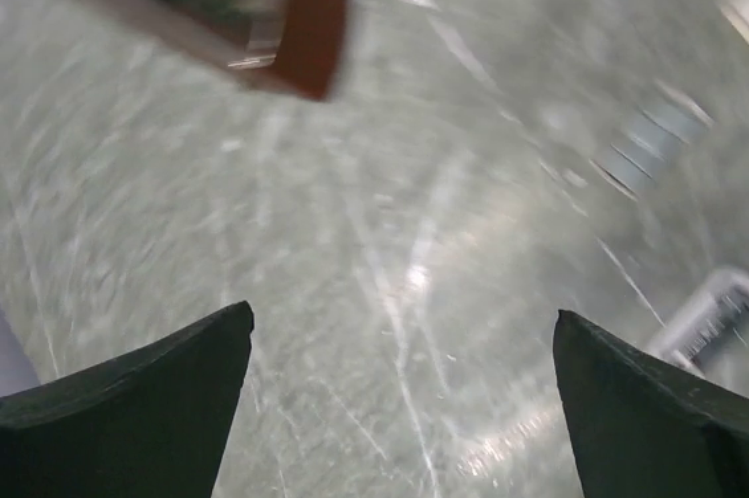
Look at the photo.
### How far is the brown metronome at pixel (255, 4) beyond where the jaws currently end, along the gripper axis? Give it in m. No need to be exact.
0.22

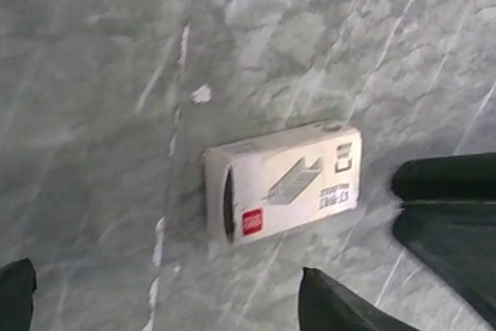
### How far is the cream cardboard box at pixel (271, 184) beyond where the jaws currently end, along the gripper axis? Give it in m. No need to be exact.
0.04

